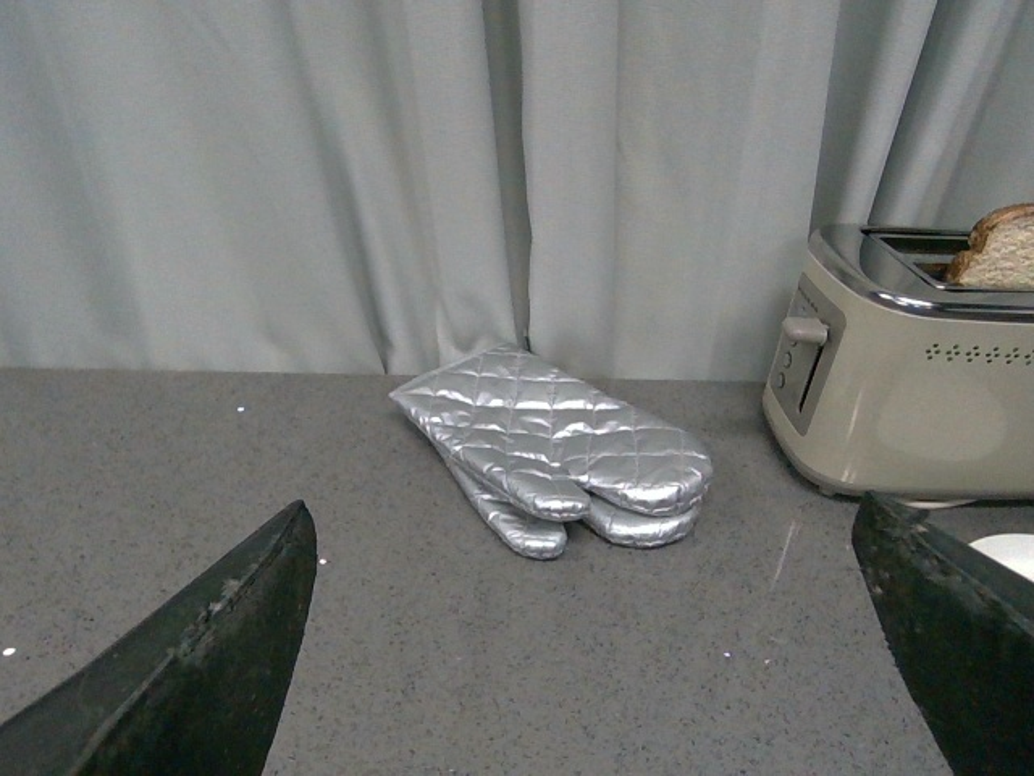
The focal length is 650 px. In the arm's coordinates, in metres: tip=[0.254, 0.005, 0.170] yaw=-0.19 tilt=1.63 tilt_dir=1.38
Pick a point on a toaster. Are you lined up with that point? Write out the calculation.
Toaster: at (899, 387)
Going straight down, the gripper lands: below the image
Gap right in the image ≈ 0.270 m
Gap up in the image ≈ 0.331 m
Image right, in the arm's axes = (cos(yaw), sin(yaw)) = (cos(-0.19), sin(-0.19)) = (0.982, -0.189)
Image up, in the arm's axes = (-sin(yaw), cos(yaw)) = (0.189, 0.982)
Move = gap right × image right + gap up × image up = 0.270 × (0.982, -0.189) + 0.331 × (0.189, 0.982) = (0.328, 0.274) m
Target = tip + move = (0.254, 0.005) + (0.328, 0.274) = (0.582, 0.279) m
Distance to move = √(0.328² + 0.274²) = 0.427 m
Lined up (within 0.02 m)? 0.427 ≥ 0.02, so no
